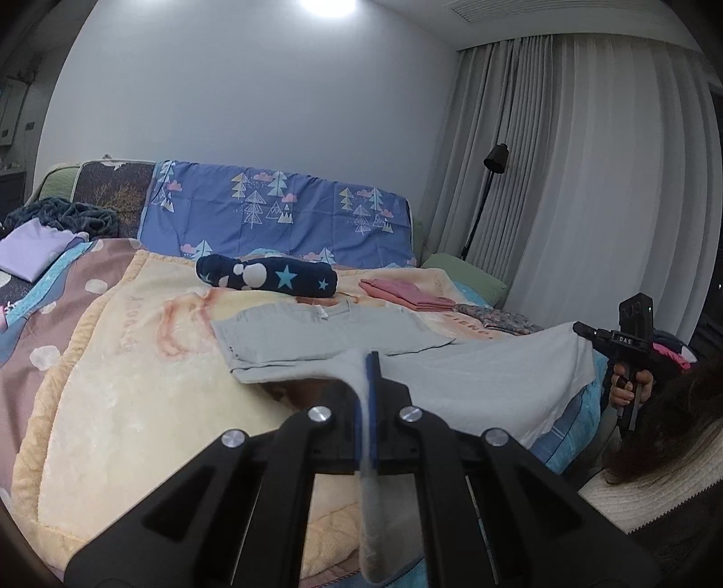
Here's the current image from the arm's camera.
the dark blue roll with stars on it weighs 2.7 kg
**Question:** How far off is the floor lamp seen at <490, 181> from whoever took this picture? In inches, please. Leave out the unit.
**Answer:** 59.0

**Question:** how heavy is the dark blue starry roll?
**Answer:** it weighs 2.7 kg.

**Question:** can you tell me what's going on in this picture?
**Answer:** a black gripper is holding up part of a pale piece of clothing spread on a bed, while a hand at the right holds another black device that has hold of the fabric too.

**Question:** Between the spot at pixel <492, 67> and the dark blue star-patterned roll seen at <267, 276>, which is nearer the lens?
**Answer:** dark blue star-patterned roll seen at <267, 276>

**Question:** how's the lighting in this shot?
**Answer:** it's a bit dim overall, with a bright glare from the light at the top.

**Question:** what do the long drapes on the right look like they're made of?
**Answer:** they look like they're made of fabric.

